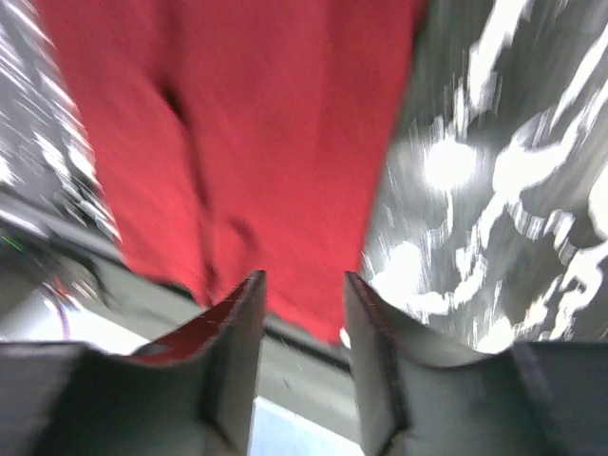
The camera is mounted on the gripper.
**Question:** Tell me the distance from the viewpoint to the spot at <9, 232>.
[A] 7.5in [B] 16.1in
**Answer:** B

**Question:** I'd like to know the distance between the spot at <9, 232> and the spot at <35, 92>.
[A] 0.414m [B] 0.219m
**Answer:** B

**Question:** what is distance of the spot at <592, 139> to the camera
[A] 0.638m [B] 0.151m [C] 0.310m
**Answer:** B

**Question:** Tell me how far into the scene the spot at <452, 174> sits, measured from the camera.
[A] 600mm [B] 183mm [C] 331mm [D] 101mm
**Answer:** B

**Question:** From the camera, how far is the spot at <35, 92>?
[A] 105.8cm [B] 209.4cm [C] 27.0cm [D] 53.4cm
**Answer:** C

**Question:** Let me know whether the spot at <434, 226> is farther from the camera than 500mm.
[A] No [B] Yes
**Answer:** A

